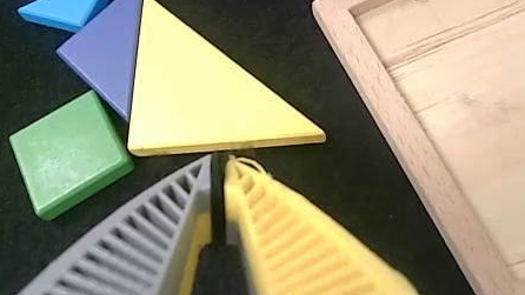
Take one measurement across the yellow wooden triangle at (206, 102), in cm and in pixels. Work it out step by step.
True size ≈ 3.8 cm
Opposite edges: (168, 153), (236, 65)
Apparent size = √((236 - 168)² + (153 - 65)²) = 111 px
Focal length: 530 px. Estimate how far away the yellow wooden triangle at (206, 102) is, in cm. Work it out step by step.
Depth = focal length × true size / apparent size = 530 × 3.8 / 111 = 18.1 cm
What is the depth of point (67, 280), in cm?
8.8
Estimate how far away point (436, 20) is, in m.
0.183
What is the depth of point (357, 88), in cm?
17.8
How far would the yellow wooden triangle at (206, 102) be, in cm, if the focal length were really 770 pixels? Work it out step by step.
Depth = focal length × true size / apparent size = 770 × 3.8 / 111 = 26.4 cm
